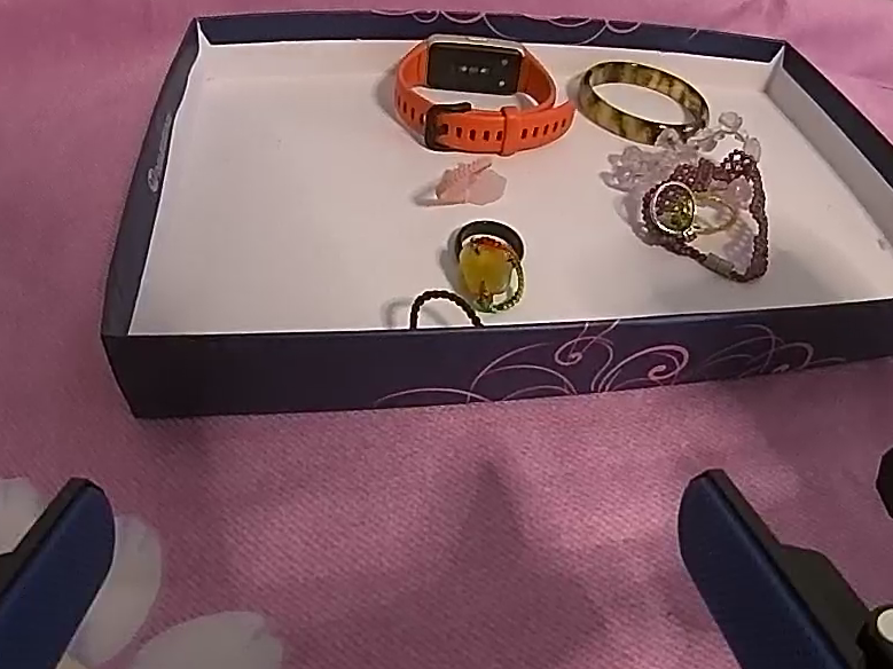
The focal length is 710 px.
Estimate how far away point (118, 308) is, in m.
0.165
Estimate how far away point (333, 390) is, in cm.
17.2
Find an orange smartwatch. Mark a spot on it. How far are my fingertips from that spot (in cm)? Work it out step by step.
Where the fingertips would meet: at (391, 466), depth ≈ 13.1 cm
Orange smartwatch: at (447, 63), depth ≈ 29.1 cm
Ahead = object depth - fingertip depth = 29.1 - 13.1 = 16.0 cm
Right of the fingertips ≈ 2.4 cm
Down from the fingertips ≈ -12.9 cm
Straight-line distance = √(ahead² + right² + down²) = √(16.0² + 2.4² + (-12.9)²) = 20.7 cm
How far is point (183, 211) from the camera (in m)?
0.232
